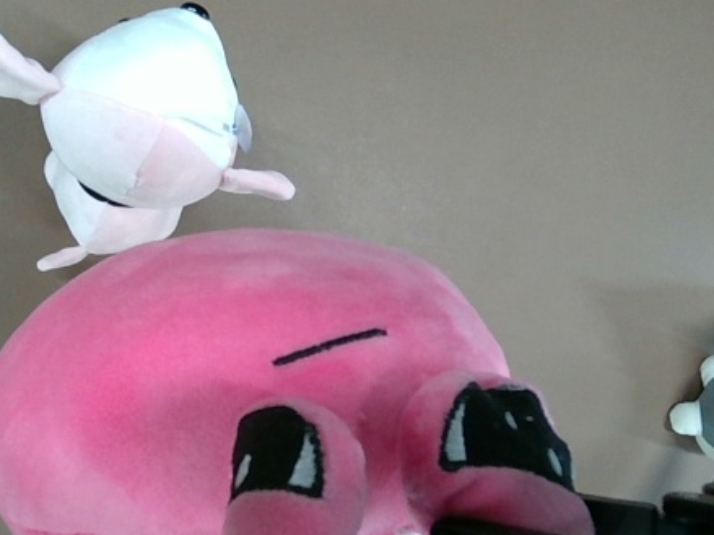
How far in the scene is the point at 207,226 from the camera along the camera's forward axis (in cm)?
49.7

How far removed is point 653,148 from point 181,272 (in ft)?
2.039

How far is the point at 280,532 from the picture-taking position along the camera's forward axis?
0.112 m

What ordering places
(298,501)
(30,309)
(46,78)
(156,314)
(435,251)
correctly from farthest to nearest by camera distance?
(435,251) > (30,309) > (46,78) > (156,314) > (298,501)

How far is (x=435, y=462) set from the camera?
150 millimetres

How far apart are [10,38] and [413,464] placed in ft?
1.378

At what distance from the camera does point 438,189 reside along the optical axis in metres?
0.576

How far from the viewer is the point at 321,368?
0.171 metres

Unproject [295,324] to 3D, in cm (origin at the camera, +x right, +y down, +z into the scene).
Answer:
(-1.7, 1.6, 17.4)

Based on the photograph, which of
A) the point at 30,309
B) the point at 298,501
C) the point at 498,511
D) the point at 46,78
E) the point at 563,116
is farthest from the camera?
the point at 563,116

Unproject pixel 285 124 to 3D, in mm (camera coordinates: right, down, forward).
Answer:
(-57, -113, 512)

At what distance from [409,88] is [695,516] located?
1.455 ft

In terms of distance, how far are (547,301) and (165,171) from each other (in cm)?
43.5

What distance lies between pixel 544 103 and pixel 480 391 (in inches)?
19.98

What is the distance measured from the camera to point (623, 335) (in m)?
0.690

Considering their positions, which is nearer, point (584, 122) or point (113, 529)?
point (113, 529)

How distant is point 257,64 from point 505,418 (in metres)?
0.410

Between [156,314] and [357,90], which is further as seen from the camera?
[357,90]

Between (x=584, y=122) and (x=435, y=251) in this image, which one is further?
(x=584, y=122)

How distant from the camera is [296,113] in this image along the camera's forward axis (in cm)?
51.5

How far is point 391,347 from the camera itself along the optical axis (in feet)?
0.580

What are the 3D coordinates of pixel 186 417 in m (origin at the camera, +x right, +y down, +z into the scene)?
(-0.045, 0.040, 0.163)

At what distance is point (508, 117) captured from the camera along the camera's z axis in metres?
0.597
